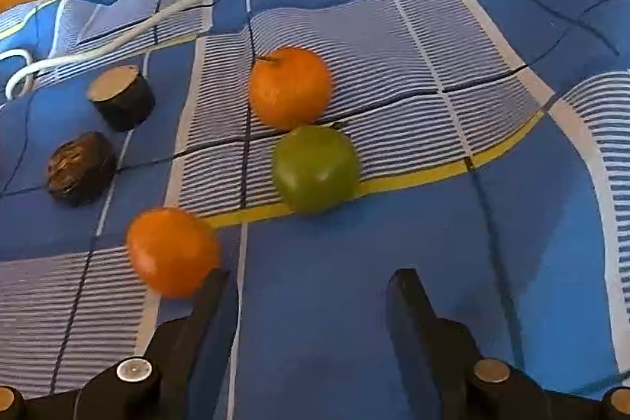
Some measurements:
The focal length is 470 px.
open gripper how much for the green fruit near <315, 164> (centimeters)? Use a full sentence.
The width of the green fruit near <315, 164> is 3.2 centimeters.
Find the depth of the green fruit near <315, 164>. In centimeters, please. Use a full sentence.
The distance from the camera to the green fruit near <315, 164> is 17.1 centimeters.
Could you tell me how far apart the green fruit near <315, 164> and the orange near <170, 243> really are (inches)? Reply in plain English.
Straight-line distance, the green fruit near <315, 164> to the orange near <170, 243>: 2.3 inches.
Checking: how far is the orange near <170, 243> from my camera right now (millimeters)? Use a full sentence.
The camera is separated from the orange near <170, 243> by 161 millimeters.
